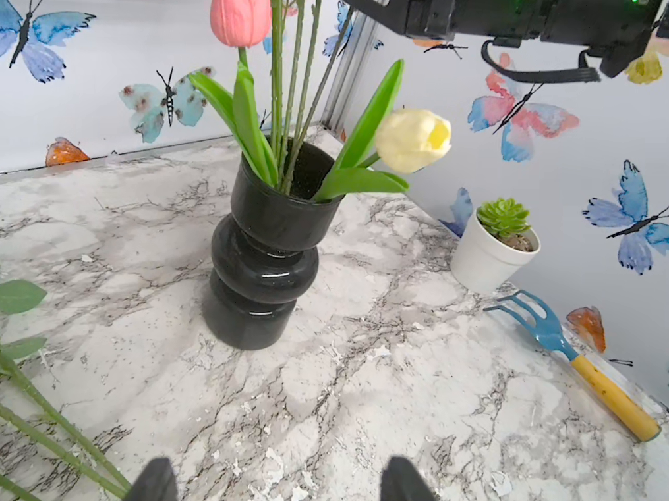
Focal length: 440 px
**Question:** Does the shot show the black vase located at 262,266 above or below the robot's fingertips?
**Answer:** above

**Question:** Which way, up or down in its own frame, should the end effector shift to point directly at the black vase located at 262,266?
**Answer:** down

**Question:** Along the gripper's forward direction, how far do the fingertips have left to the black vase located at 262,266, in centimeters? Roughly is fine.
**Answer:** 27 centimeters

